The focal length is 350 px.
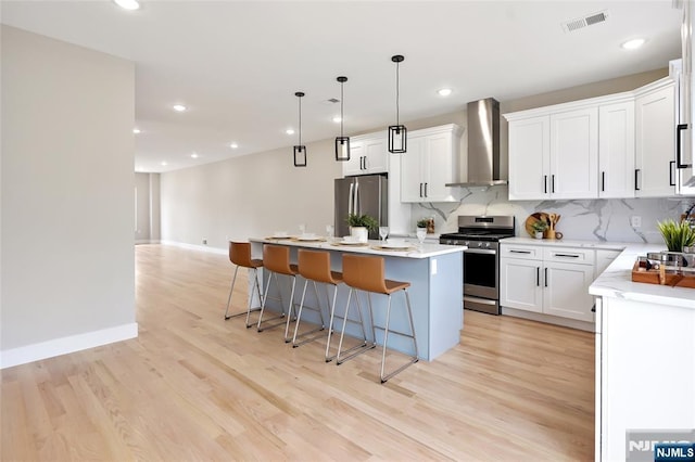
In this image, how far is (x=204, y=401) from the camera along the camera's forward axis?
89.6 inches

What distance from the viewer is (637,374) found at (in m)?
1.49

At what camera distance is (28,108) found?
9.50 feet

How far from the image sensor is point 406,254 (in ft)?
8.91

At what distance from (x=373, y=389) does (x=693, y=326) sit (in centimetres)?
174

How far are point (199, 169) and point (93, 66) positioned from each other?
26.5 feet

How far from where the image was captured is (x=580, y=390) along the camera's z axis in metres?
2.42

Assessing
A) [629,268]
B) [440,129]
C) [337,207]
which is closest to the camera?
[629,268]

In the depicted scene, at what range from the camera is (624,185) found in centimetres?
355

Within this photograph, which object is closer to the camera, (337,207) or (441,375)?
(441,375)

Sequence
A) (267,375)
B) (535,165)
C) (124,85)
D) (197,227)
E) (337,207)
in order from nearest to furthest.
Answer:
(267,375) < (124,85) < (535,165) < (337,207) < (197,227)

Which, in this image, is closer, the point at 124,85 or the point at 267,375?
the point at 267,375

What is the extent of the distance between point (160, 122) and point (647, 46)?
21.2 feet

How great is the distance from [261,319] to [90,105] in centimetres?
256

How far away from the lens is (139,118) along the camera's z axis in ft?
18.6

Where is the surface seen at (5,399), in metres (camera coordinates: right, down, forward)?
(-2.24, 1.11, 2.31)

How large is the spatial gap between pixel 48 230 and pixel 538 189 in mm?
4948

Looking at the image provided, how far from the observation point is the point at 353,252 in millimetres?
3193

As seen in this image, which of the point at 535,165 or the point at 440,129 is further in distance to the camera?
the point at 440,129

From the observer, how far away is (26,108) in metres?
2.88

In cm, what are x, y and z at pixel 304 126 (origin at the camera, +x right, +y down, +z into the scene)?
(-74, -181, 609)

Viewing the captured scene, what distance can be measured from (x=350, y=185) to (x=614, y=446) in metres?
4.64

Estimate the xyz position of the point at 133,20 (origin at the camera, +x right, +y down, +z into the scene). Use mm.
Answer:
(-1663, -1638, 2729)
